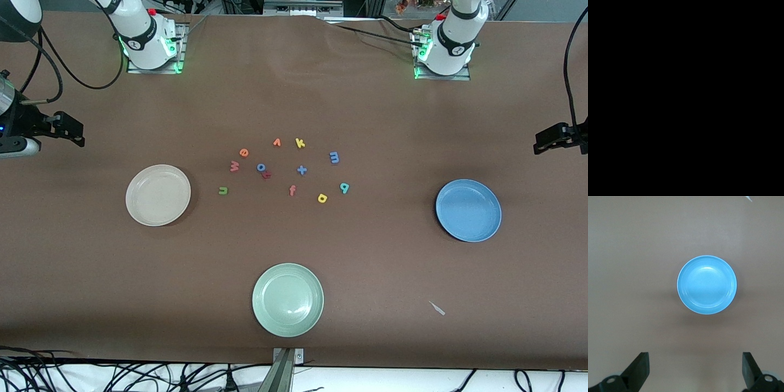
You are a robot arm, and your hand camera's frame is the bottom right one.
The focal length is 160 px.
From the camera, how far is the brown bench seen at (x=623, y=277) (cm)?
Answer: 54.6 centimeters
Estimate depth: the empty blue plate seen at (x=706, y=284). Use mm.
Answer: 541 millimeters
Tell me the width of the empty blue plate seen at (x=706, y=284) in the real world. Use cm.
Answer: 19.6 centimeters
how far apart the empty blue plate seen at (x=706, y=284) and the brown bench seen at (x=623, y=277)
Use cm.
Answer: 29.1 centimeters
